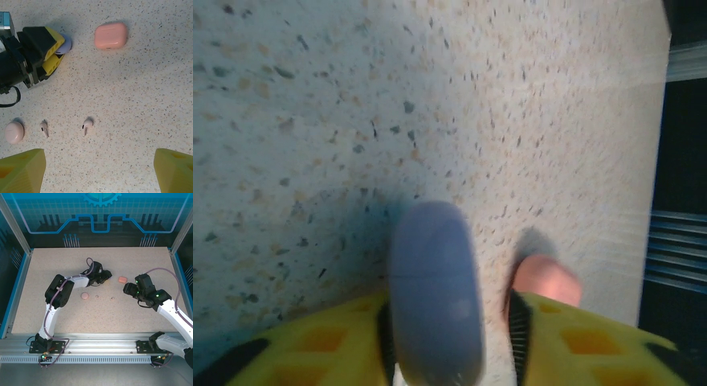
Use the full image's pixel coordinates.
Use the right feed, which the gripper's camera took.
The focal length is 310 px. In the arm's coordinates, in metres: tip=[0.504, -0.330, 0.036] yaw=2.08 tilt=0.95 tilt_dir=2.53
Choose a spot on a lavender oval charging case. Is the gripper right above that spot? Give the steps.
Lavender oval charging case: at (434, 281)
Spot straight below the gripper: (454, 307)
Error right in the image ≈ -0.014 m
Error up in the image ≈ 0.014 m
Image right, in the arm's axes = (cos(yaw), sin(yaw)) = (cos(2.08), sin(2.08)) = (-0.487, 0.873)
Image up, in the arm's axes = (-sin(yaw), cos(yaw)) = (-0.873, -0.487)
Move = error right · image right + error up · image up = -0.014 · (-0.487, 0.873) + 0.014 · (-0.873, -0.487) = (-0.005, -0.019) m
New position = tip + move = (0.504, -0.330) + (-0.005, -0.019) = (0.499, -0.349) m
Distance to move = √((-0.005)² + (-0.019)²) = 0.01965 m
Lined up (within 0.02 m)? 0.01965 < 0.02, so yes
